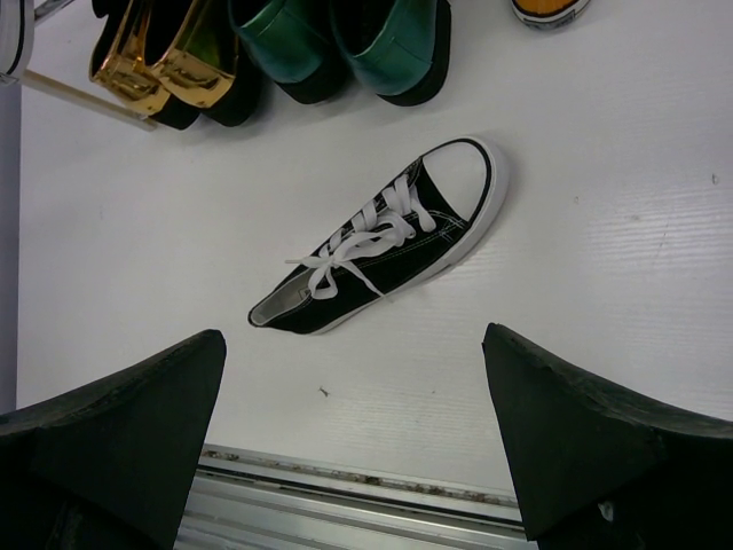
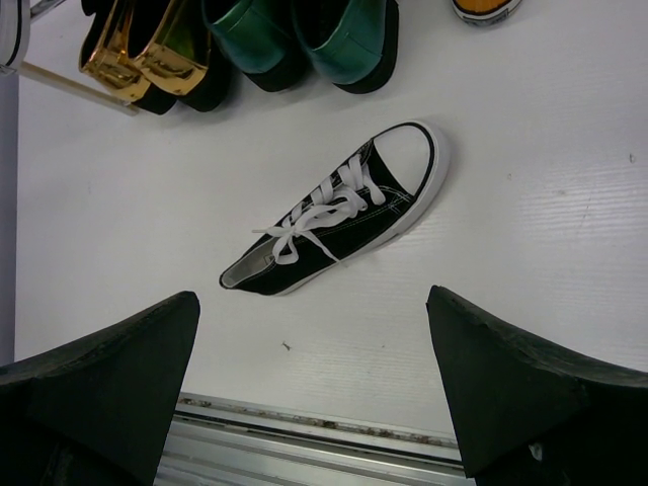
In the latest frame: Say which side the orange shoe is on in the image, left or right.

right

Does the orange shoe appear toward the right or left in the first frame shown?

right

